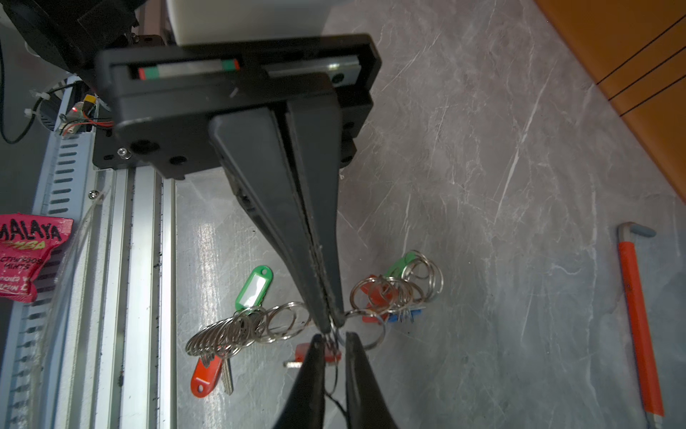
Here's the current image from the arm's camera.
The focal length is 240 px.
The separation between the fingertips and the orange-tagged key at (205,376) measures 7.6 inches.
